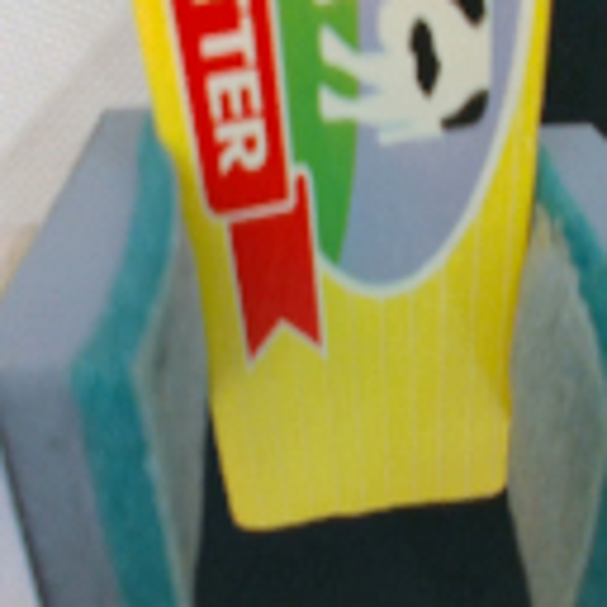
Operator: Tell me the distance from the viewpoint to pixel (604, 116).
Robot: About 5.6in.
Operator: Tell me the distance from the viewpoint to pixel (595, 111).
Robot: About 5.6in.
Operator: Tell me the distance from the viewpoint to pixel (54, 35).
Robot: About 5.7in.
Operator: Tell me the distance from the viewpoint to pixel (73, 49).
Robot: About 5.8in.
Operator: Tell me the distance from the viewpoint to pixel (486, 514).
Robot: About 7.2in.
Operator: Tell me the distance from the viewpoint to pixel (30, 101).
Robot: About 5.9in.
Operator: Pixel (253, 585) — depth?
Robot: About 7.7in.
